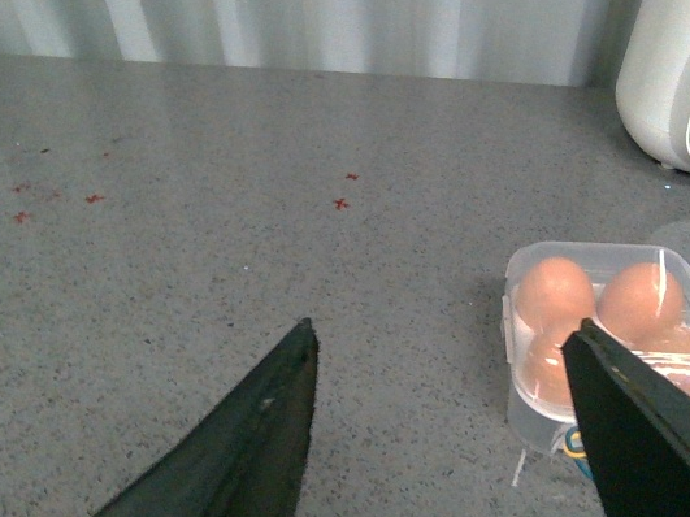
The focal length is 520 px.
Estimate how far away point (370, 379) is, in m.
0.285
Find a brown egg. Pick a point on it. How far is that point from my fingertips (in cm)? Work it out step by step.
Where the fingertips would meet: pixel (439, 337), depth ≈ 10.2 cm
Brown egg: pixel (555, 292), depth ≈ 26.1 cm
Forward = object depth - fingertip depth = 26.1 - 10.2 = 15.9 cm
Right of the fingertips ≈ 7.2 cm
Down from the fingertips ≈ 1.1 cm
Distance = √(forward² + right² + down²) = √(15.9² + 7.2² + 1.1²) = 17.5 cm
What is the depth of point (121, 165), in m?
0.485
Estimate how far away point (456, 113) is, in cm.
60.9
